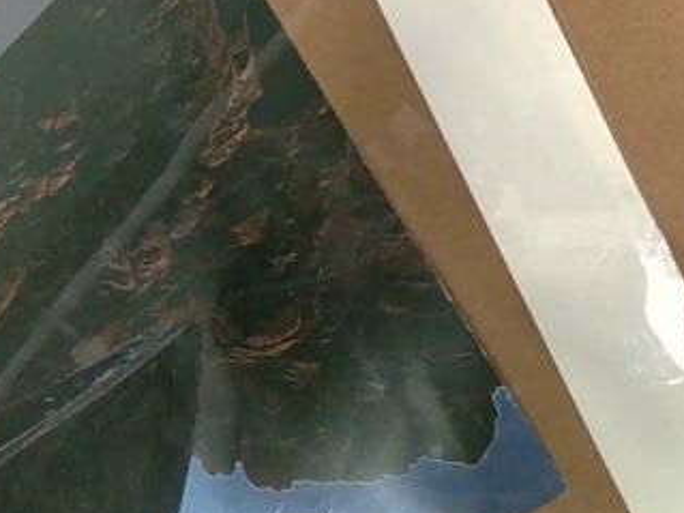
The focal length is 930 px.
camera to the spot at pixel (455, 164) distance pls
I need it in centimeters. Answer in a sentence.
Relative to the camera, the spot at pixel (455, 164) sits at a depth of 15.4 centimeters.
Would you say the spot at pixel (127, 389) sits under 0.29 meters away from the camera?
yes
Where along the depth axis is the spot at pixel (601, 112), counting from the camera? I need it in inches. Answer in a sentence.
Relative to the camera, the spot at pixel (601, 112) sits at a depth of 5.8 inches.
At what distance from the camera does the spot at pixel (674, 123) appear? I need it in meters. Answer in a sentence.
The spot at pixel (674, 123) is at a depth of 0.144 meters.
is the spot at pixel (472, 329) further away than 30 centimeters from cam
no
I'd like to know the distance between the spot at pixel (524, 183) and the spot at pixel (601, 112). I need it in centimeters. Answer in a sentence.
The direct distance between the spot at pixel (524, 183) and the spot at pixel (601, 112) works out to 1.7 centimeters.
